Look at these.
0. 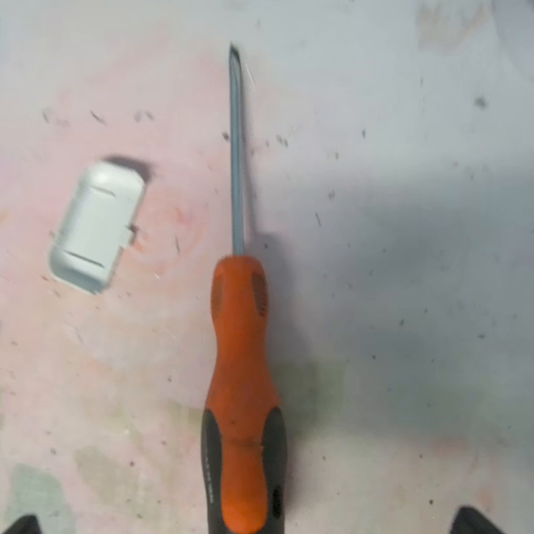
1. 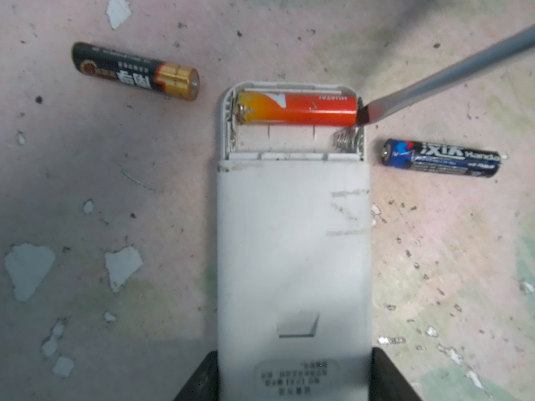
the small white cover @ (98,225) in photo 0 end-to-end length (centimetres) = 5.8
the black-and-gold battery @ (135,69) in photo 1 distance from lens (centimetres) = 9.1
